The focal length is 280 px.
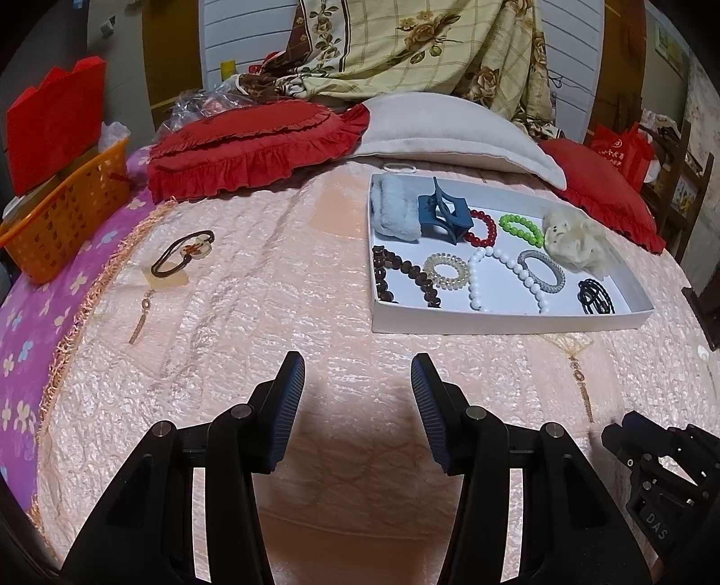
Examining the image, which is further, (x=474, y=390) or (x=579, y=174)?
(x=579, y=174)

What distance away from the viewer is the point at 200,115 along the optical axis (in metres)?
0.623

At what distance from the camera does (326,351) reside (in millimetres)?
185

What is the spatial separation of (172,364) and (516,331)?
26.7 cm

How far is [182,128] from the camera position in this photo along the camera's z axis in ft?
1.158

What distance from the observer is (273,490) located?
4.75 inches

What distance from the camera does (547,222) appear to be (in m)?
0.297

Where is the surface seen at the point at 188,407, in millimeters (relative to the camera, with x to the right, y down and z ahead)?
(-111, 75, 148)

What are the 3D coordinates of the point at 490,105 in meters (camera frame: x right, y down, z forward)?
(0.487, -0.689, 0.748)

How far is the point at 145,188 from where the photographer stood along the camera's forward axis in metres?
0.389

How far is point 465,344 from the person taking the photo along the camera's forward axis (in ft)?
0.629

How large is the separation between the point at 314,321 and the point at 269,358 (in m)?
0.044

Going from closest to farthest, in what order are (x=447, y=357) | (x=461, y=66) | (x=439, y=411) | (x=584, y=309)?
(x=439, y=411), (x=447, y=357), (x=584, y=309), (x=461, y=66)

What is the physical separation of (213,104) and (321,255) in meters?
0.857

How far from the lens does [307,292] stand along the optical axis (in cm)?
22.1

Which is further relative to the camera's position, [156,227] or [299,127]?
[299,127]

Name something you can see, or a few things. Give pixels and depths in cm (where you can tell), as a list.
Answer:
- white ring (398, 169)
- white tray (504, 322): 18.6 cm
- orange basket (63, 216)
- light blue scrunchie (394, 212): 25.8 cm
- charm (198, 246): 26.0 cm
- grey pillow (450, 135): 36.9 cm

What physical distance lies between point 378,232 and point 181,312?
0.197 meters
